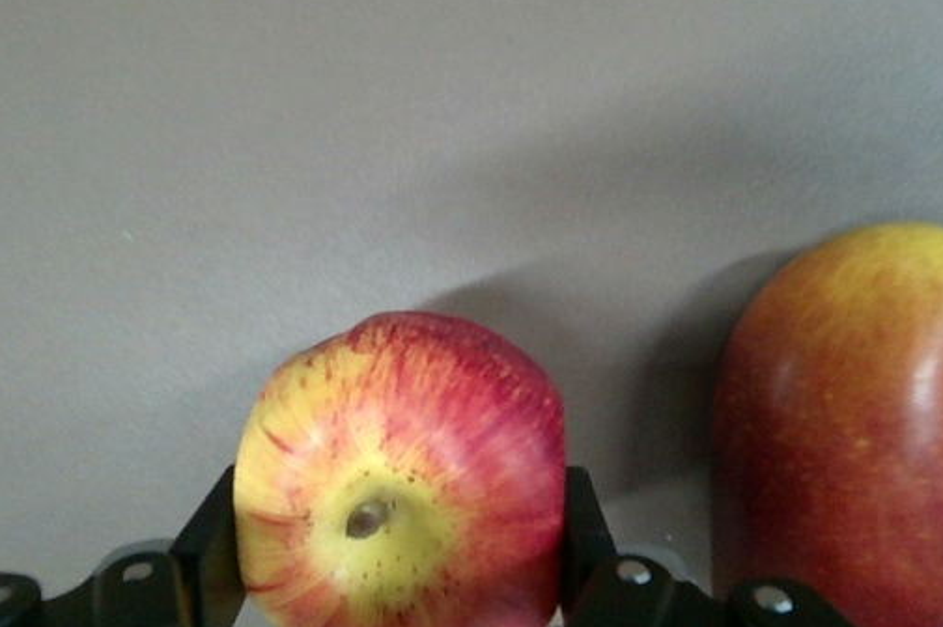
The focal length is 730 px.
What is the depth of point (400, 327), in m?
0.141
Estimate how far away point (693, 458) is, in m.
0.202
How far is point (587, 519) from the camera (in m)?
0.133
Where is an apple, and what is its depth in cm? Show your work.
Location: (400, 493)
Edges: (234, 501), (562, 501)
Apparent span = 562 - 234 = 328 px
Actual span ~ 6.0 cm
Distance from the camera = focal length * actual span / apparent span = 730 * 6.0 / 328 = 13.4 cm
